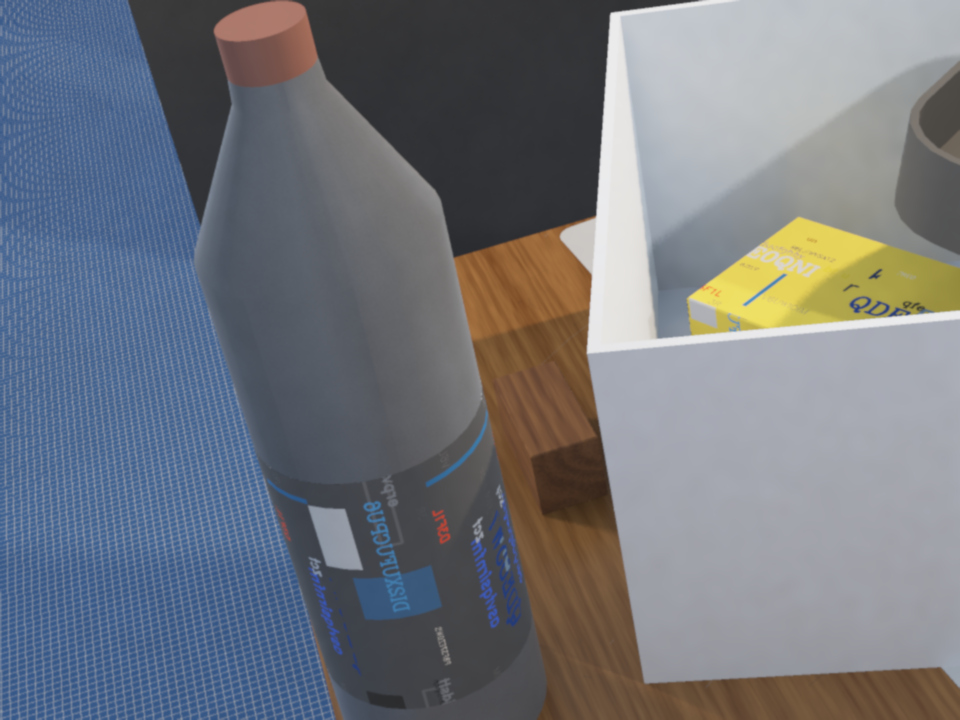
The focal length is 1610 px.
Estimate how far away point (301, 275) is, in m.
0.522
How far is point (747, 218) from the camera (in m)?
0.878
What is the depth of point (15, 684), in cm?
186.5
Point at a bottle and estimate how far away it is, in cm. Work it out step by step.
Position in the image: (362, 392)
Endpoints: (237, 397), (472, 344)
Size in pixels = √((472 - 237)² + (397 - 344)²) = 241 px
Real size ≈ 8.5 cm
Depth = focal length · real size / size in pixels = 1610 · 8.5 / 241 = 56.8 cm
